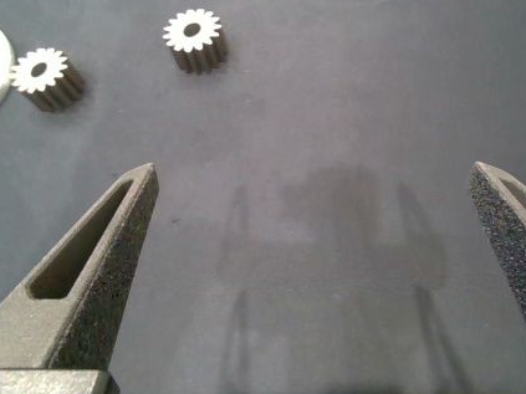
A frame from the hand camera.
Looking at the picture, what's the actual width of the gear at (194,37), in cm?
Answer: I'd say 4.1 centimetres.
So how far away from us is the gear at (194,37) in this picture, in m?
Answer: It's 0.289 metres away.
